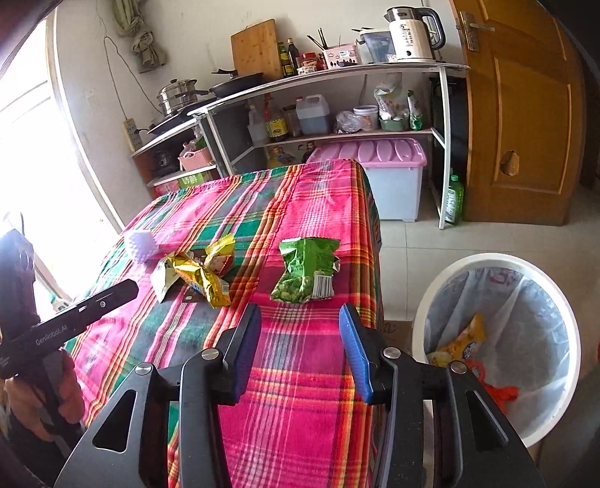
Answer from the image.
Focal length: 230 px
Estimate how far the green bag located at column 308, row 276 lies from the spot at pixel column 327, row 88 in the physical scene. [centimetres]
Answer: Approx. 121.4 centimetres.
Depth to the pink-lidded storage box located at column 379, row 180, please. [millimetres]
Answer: Approx. 895 millimetres.
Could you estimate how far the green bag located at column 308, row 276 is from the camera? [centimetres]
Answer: Approx. 19.9 centimetres.
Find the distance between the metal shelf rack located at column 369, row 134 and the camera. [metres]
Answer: Approx. 0.970 metres.
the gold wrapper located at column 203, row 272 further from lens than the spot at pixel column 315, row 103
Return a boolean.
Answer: False
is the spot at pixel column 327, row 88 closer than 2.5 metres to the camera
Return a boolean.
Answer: True
